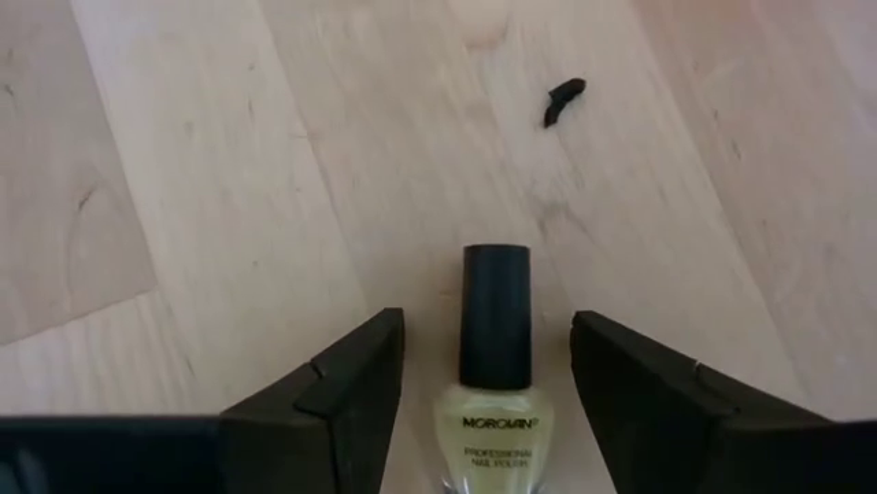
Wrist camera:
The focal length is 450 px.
sideways move needed to align with the small dark fleck? Give it in cm.

1.7 centimeters right.

Using the camera on the wrist, should the hand be nudged up or down to point right at the small dark fleck?

Up.

up or down, tool frame, gripper line to the pale yellow nail polish bottle, how far
Give it in cm.

0.1 centimeters down.

